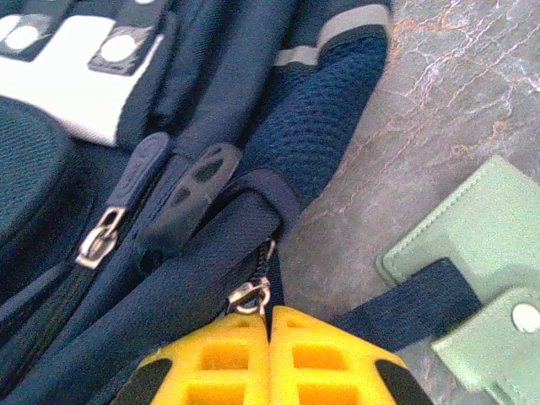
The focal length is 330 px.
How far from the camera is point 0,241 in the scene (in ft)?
0.364

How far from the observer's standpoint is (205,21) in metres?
0.143

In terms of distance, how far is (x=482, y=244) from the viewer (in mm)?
155

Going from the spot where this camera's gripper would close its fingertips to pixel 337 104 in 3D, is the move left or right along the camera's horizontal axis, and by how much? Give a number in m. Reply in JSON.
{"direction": "right", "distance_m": 0.020}

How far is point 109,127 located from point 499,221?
18.1 cm

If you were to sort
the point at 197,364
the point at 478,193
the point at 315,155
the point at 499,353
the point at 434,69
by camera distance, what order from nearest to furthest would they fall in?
the point at 197,364
the point at 315,155
the point at 499,353
the point at 478,193
the point at 434,69

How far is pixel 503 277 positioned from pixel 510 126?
76mm

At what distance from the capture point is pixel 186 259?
0.078 meters

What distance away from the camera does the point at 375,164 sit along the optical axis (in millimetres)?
179

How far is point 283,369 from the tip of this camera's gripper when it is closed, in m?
0.033

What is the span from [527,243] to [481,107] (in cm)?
7.2

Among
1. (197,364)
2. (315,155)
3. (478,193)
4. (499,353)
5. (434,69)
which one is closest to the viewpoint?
(197,364)

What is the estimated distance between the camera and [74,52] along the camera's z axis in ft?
0.506

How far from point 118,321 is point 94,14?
6.23 inches

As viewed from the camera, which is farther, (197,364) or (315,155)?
(315,155)

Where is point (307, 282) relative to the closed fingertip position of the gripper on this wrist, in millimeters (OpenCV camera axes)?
(17, 8, 79)

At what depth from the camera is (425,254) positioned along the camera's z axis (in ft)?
0.524

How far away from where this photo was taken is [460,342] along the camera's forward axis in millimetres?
132

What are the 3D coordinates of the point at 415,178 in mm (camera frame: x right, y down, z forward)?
(74, -11, 171)

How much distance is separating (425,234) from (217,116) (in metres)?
0.114

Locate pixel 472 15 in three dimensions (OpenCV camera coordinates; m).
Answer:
(0.113, -0.105, 0.187)

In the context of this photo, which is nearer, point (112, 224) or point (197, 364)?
point (197, 364)

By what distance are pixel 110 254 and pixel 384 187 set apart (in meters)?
0.134

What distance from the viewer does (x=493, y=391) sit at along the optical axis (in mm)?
138

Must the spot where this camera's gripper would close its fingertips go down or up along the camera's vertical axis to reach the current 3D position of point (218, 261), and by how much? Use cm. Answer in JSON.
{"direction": "up", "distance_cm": 2.1}

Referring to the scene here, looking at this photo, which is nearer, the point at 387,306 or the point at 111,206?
the point at 111,206

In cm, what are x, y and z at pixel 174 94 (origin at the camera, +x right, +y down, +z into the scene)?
(-4.2, -4.5, 13.9)
